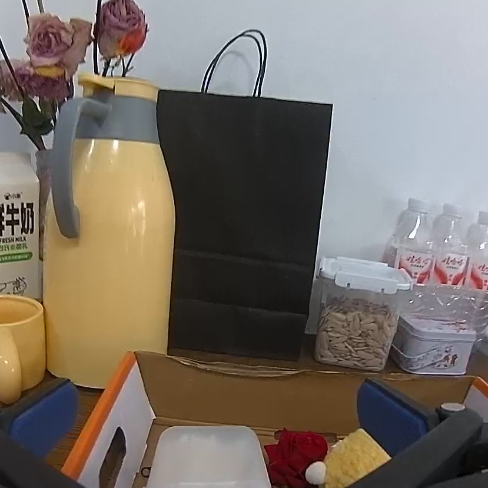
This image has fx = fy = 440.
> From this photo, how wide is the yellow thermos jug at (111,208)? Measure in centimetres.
I'd estimate 13.0 cm.
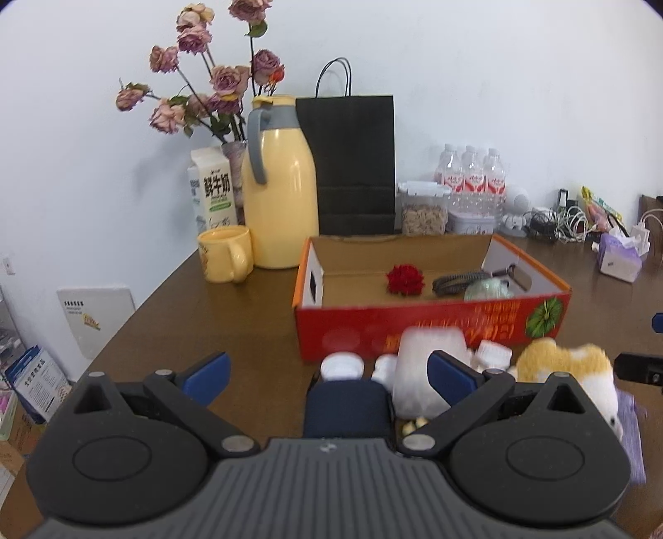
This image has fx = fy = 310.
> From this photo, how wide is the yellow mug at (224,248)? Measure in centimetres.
I'd estimate 9.2 cm.
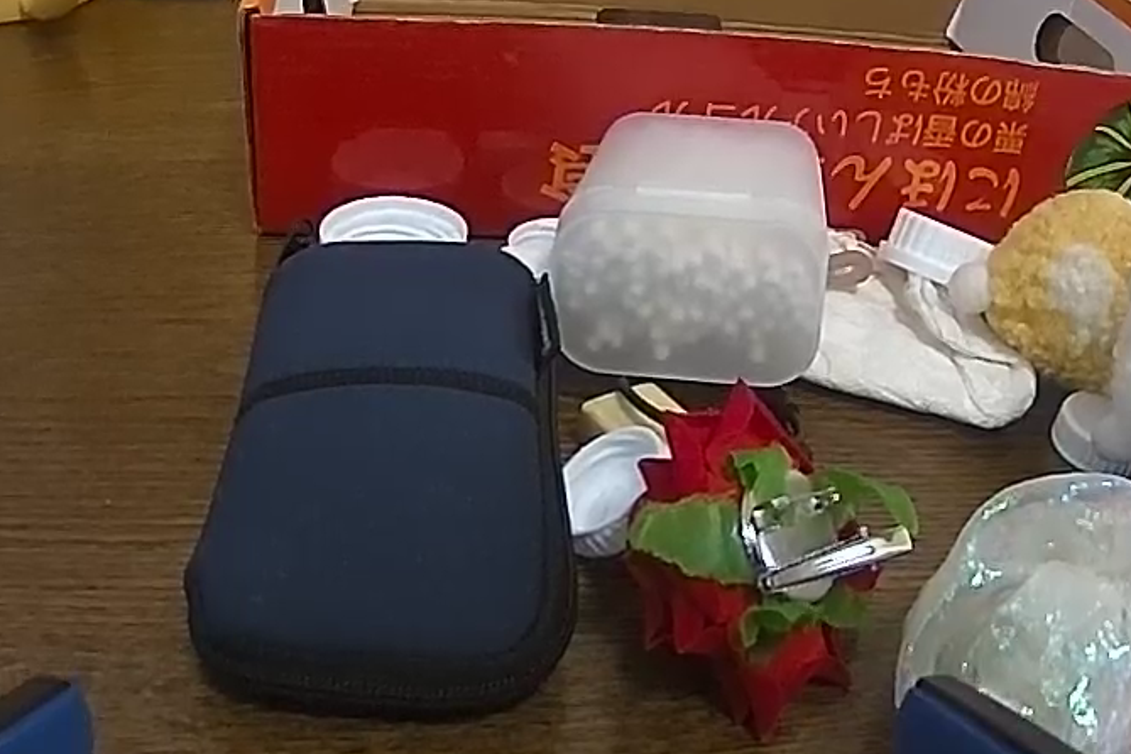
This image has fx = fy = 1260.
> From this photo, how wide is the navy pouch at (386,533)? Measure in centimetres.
I'd estimate 6.8 cm.
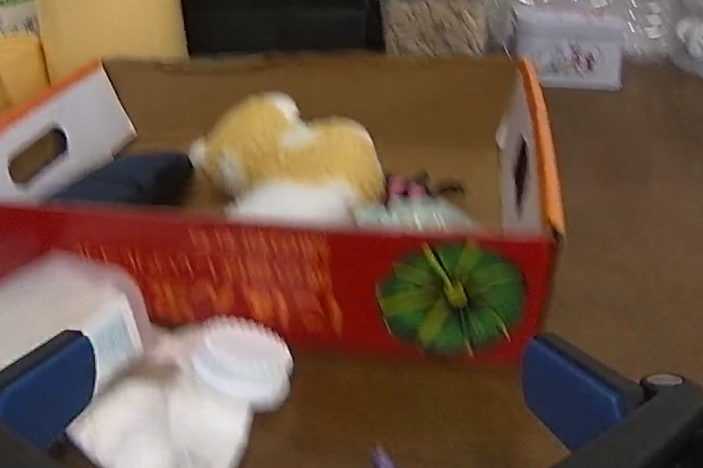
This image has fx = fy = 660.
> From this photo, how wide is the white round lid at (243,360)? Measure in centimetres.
I'd estimate 4.0 cm.
